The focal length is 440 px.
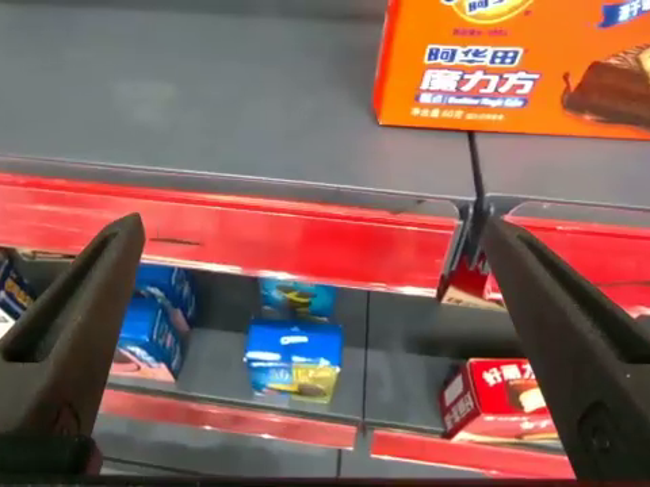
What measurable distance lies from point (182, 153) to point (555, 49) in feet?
0.554

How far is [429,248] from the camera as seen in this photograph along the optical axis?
0.208 metres

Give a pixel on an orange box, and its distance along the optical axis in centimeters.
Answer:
(551,61), 19.4 centimeters

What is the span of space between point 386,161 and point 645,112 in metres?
0.118

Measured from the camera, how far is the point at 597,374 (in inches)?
3.26

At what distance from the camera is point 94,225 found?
0.211 metres

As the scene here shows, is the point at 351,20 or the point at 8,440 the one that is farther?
the point at 351,20

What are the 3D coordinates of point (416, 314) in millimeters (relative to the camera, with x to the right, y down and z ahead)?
(126, 100, 640)

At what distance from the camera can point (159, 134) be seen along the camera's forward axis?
0.217 metres

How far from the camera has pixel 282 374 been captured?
0.486 metres

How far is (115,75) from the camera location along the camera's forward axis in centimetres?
24.4

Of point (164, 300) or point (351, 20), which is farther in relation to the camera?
point (164, 300)

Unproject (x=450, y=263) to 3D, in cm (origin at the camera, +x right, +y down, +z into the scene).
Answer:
(5.8, 0.9, 21.4)

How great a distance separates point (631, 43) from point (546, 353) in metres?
0.155

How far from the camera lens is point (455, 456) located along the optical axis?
0.560 m

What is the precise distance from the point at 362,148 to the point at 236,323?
44.0 cm

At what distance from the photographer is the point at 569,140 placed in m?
0.226
